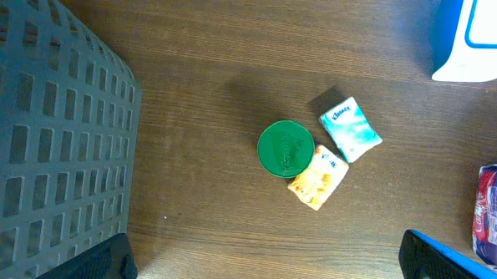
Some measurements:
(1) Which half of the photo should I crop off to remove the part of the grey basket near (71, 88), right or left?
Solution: left
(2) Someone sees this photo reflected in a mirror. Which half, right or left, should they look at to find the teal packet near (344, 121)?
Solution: left
